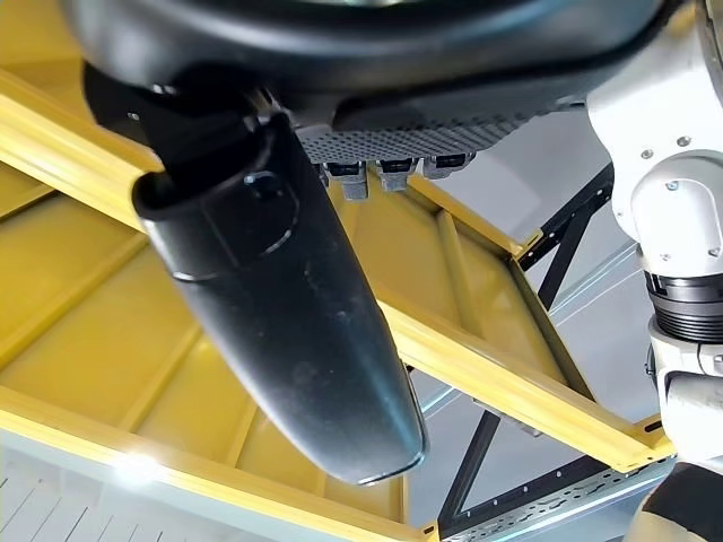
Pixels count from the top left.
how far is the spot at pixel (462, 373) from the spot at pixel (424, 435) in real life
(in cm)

23.0 centimetres

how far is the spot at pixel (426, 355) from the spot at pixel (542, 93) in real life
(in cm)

25.6 centimetres

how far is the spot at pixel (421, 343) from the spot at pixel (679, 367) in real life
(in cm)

17.7 centimetres

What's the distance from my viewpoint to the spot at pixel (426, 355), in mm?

292 millimetres

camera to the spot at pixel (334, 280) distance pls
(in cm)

6.2 centimetres

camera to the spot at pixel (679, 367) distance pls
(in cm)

23.7 centimetres

